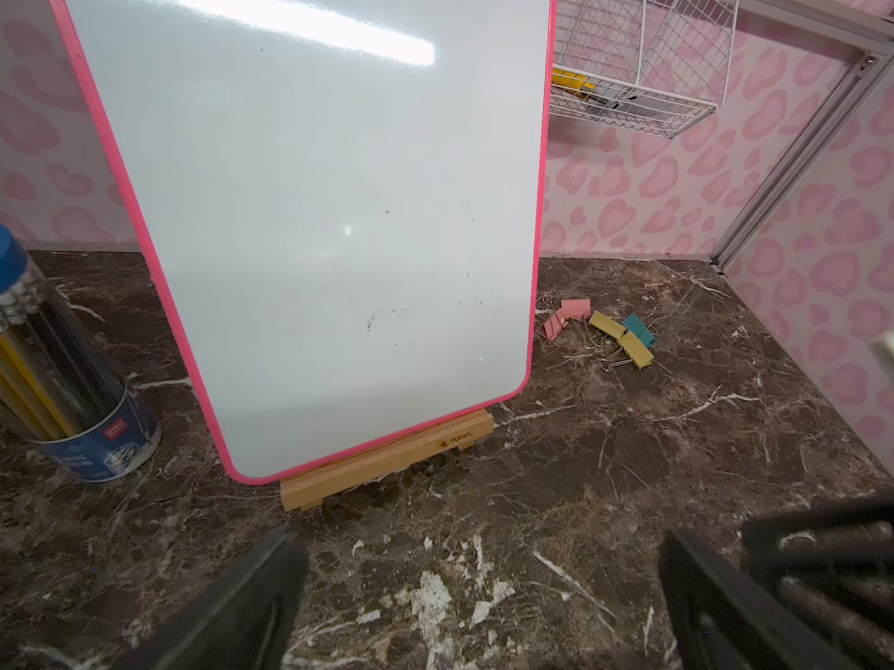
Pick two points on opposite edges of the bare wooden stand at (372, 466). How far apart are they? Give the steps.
Actual span ≈ 18.6 cm
Edge pixels: (282, 499), (493, 423)
Span in pixels = sqrt((493 - 282)^2 + (499 - 423)^2) = 224 px
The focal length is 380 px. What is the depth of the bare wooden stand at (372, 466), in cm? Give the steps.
Distance = focal length * actual span / span in pixels = 380 * 18.6 / 224 = 31.6 cm
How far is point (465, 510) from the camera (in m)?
0.37
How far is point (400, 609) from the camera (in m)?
0.31
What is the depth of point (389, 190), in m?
0.26
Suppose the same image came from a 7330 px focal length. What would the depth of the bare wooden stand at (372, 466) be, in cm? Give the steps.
Distance = focal length * actual span / span in pixels = 7330 * 18.6 / 224 = 608.7 cm
